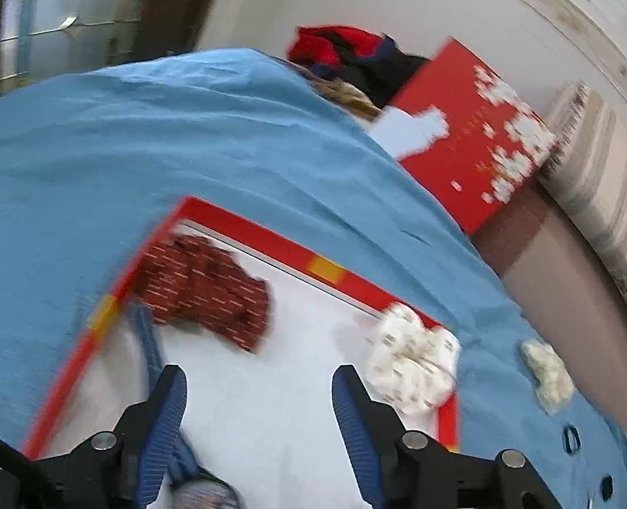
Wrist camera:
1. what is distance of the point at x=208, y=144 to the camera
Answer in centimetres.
It's 35.3 cm away.
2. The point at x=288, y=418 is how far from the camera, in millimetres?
About 199 mm.
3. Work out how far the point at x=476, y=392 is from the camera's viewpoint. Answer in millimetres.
Somewhere near 321 mm.
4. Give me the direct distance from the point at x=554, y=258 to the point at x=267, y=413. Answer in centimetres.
Best guess: 57.5 cm.
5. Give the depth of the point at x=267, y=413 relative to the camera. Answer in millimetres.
Close to 194 mm.
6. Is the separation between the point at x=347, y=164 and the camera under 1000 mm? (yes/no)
Yes
